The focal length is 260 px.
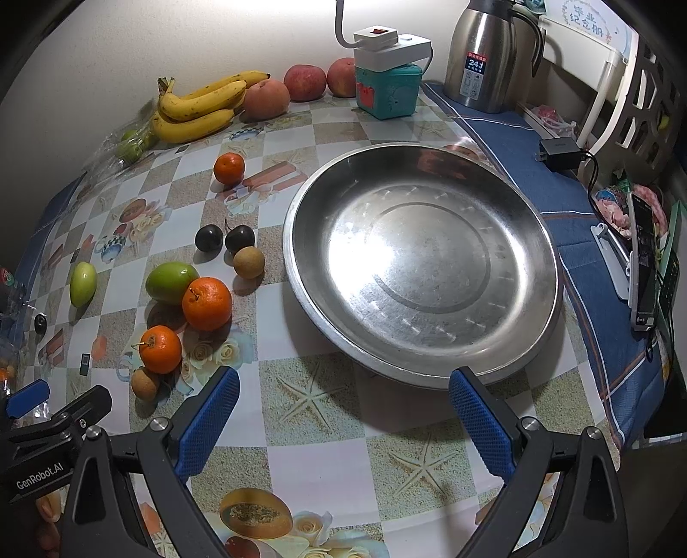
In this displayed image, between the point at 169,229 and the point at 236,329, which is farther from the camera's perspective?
the point at 169,229

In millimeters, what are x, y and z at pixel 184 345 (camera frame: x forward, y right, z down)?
(186, -130, 42)

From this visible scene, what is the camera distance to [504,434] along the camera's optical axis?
0.061 m

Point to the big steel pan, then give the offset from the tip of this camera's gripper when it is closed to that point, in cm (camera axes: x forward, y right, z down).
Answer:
(423, 266), offset (8.0, 6.6, -6.0)

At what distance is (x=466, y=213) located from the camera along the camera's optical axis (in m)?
0.234

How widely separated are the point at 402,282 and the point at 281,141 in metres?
0.248

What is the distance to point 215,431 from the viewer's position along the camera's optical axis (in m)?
0.081

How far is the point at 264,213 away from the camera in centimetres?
24.2

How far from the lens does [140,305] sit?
0.666ft

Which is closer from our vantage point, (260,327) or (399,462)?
(399,462)

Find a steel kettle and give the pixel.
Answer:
(487, 54)

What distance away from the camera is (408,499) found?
13.1 cm

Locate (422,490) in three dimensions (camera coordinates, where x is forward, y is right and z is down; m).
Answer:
(0.133, 0.053, 0.129)

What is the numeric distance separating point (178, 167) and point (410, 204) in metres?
0.322

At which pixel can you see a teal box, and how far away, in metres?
[389, 92], 0.276 metres

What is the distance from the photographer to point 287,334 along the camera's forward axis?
0.189 m

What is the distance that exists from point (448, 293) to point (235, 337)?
17.0cm

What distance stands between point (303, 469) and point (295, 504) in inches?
1.11

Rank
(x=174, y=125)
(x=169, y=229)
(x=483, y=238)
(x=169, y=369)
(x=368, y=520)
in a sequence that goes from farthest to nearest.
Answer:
1. (x=174, y=125)
2. (x=169, y=229)
3. (x=483, y=238)
4. (x=169, y=369)
5. (x=368, y=520)

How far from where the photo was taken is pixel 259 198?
25.2cm
